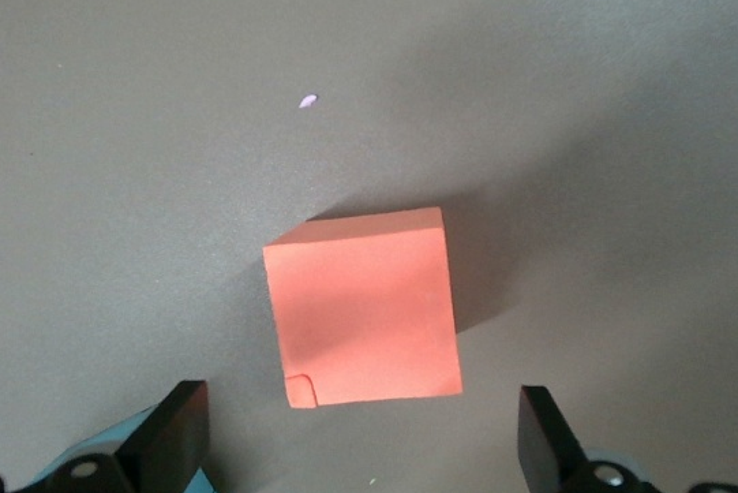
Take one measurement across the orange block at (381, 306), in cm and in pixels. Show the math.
True size: about 6.1 cm
Opposite edges: (276, 319), (451, 299)
Size in pixels = sqrt((451 - 276)^2 + (319 - 299)^2) = 176 px
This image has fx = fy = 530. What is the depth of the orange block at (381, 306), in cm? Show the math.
Depth = focal length * true size / size in pixels = 530 * 6.1 / 176 = 18.4 cm
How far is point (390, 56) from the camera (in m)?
0.230
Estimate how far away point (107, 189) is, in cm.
24.3
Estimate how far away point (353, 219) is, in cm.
23.0
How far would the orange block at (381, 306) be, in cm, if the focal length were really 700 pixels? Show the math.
Depth = focal length * true size / size in pixels = 700 * 6.1 / 176 = 24.3 cm
